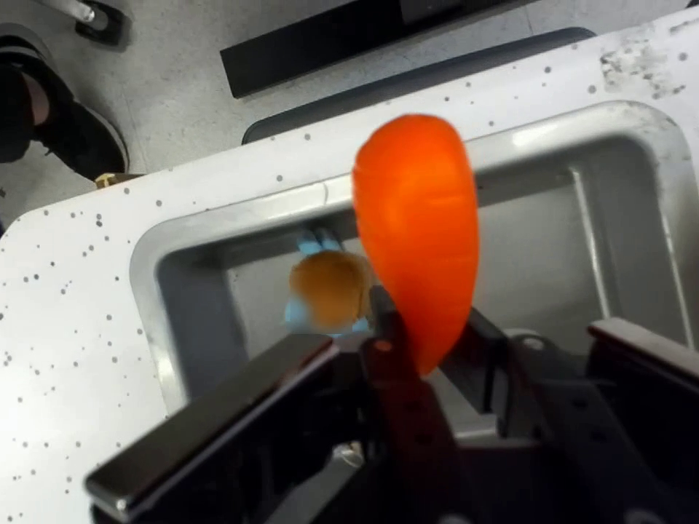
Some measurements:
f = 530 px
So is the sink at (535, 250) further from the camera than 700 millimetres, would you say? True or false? false
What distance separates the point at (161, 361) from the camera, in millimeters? 269 millimetres
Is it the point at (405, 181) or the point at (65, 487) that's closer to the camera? the point at (405, 181)
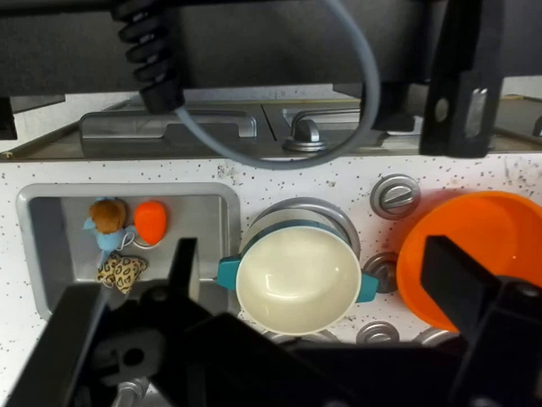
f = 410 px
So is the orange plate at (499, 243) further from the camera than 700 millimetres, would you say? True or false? false
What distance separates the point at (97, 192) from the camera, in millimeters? 448 millimetres
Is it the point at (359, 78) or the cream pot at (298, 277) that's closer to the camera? the point at (359, 78)
